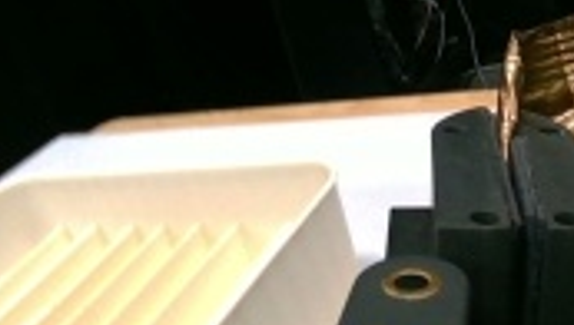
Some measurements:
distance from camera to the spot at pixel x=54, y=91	1.56 metres
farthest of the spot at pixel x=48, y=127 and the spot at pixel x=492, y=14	the spot at pixel x=492, y=14
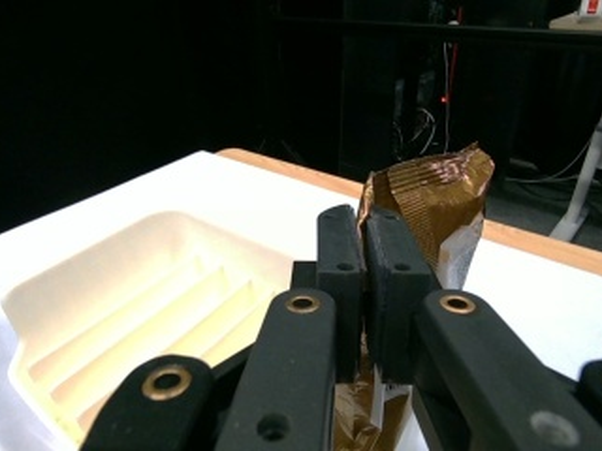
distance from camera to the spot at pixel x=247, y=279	0.28 metres
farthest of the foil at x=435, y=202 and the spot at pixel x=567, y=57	the spot at pixel x=567, y=57
